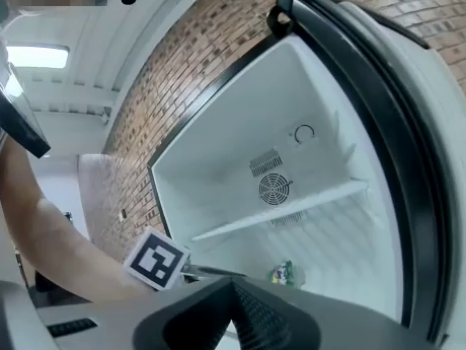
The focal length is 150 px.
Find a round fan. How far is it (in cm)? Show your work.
Pixel: (275, 186)
Opposite edges: (259, 189), (289, 189)
Size in pixels = 289 - 259 = 30 px
Physical size ~ 7.7 cm
Depth = focal length * physical size / size in pixels = 150 * 7.7 / 30 = 38.5 cm
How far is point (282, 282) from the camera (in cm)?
31.6
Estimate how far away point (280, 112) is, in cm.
27.9
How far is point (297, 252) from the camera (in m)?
0.372
